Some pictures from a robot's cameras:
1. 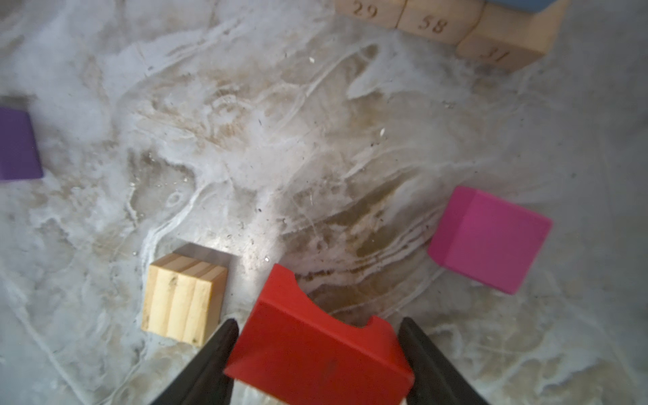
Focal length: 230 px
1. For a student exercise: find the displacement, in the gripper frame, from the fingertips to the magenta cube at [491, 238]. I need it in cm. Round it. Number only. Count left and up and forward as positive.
-6, 4, 1
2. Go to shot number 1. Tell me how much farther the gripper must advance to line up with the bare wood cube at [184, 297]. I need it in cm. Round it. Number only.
1
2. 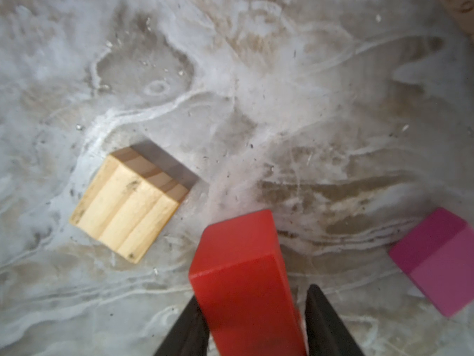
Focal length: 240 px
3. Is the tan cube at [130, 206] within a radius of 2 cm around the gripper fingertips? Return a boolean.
False
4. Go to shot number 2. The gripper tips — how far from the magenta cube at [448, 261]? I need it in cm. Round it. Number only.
8
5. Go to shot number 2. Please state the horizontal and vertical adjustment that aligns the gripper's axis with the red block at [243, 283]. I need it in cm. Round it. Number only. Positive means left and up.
0, 2
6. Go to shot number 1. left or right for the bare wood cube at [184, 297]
left
